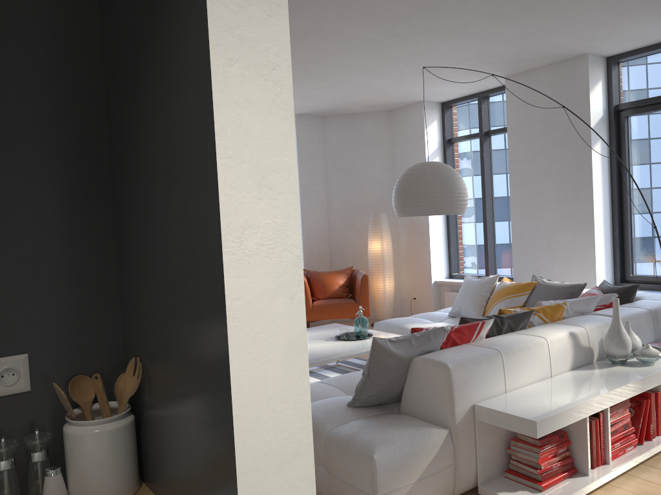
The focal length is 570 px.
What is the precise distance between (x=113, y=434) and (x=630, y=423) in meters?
3.01

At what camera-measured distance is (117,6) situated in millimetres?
1258

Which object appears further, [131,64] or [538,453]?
[538,453]

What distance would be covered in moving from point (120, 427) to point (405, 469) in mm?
1689

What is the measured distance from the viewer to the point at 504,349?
3073mm

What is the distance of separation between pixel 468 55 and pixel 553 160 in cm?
149

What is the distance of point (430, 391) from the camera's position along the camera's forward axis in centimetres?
291

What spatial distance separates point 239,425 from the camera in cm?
93

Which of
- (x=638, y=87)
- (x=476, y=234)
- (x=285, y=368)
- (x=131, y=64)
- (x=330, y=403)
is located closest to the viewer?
(x=285, y=368)

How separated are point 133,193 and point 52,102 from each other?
30 centimetres

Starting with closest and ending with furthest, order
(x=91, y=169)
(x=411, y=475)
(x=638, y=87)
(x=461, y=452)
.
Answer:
(x=91, y=169), (x=411, y=475), (x=461, y=452), (x=638, y=87)

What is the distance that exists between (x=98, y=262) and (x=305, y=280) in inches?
225

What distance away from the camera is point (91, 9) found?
136 centimetres

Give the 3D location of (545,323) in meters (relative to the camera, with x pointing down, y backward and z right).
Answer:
(0.50, -3.76, 1.41)

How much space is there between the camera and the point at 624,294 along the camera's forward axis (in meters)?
4.41

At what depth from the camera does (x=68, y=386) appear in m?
1.33

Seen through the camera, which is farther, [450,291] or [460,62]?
[450,291]

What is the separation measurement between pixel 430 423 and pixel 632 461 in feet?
3.91

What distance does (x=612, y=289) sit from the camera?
4.51 m

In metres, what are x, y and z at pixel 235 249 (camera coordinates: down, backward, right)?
(0.00, -0.92, -0.15)

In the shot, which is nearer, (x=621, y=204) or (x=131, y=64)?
(x=131, y=64)

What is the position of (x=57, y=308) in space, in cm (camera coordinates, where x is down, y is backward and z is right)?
(14, -132, -63)

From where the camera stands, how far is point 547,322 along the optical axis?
376 cm
